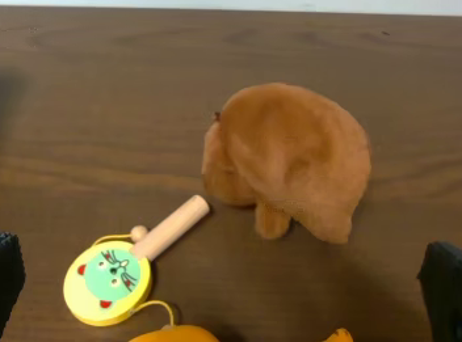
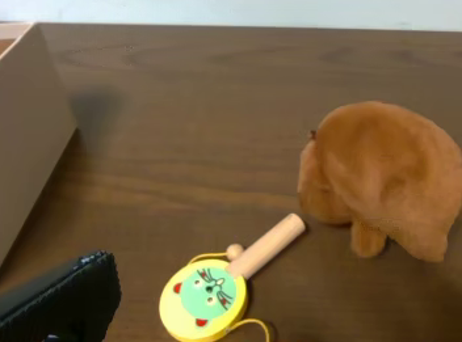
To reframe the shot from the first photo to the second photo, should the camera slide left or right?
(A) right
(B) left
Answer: (B) left
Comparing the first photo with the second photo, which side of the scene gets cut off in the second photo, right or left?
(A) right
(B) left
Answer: (A) right
